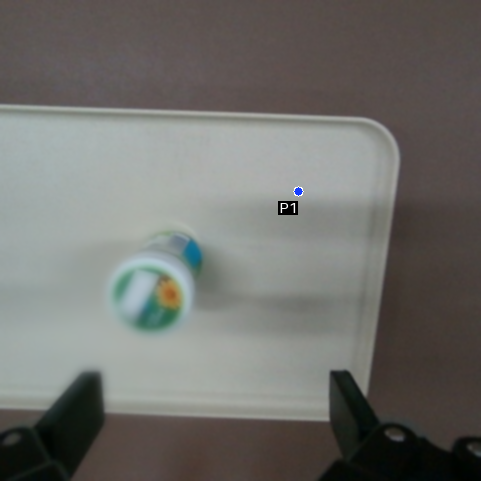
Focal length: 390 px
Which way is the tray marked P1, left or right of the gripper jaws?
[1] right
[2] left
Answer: 1
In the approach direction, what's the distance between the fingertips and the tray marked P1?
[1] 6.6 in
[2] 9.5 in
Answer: 1
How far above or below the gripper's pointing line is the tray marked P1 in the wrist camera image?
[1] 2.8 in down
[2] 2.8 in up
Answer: 2
